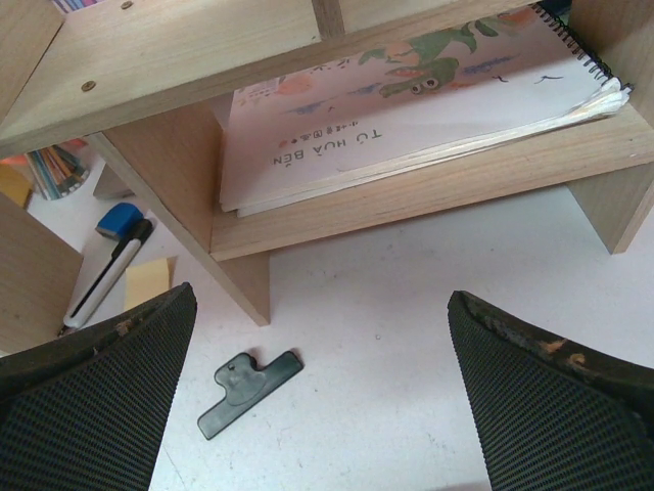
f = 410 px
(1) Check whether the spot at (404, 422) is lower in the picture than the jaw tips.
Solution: Yes.
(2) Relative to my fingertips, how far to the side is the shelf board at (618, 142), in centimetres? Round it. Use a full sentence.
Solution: The left/right displacement of the shelf board at (618, 142) relative to the tool tip is 19 centimetres right.
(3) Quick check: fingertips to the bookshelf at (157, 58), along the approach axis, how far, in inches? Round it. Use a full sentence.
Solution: In the gripper's forward direction, the gap from the tips to the bookshelf at (157, 58) measures 5 inches.
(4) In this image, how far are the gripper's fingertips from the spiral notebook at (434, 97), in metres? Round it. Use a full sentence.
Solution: Right now, the spiral notebook at (434, 97) is 0.22 metres from the gripper tips.
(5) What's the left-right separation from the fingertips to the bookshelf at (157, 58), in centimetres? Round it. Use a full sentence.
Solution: With respect to the gripper tips, the lateral displacement of the bookshelf at (157, 58) is 9 centimetres left.
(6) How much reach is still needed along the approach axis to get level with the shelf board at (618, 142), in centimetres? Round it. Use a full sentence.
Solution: The along-axis distance from the fingertips to the shelf board at (618, 142) works out to 14 centimetres.
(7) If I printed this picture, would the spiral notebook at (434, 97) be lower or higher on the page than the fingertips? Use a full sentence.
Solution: In the picture, the spiral notebook at (434, 97) appears higher than the fingertips.
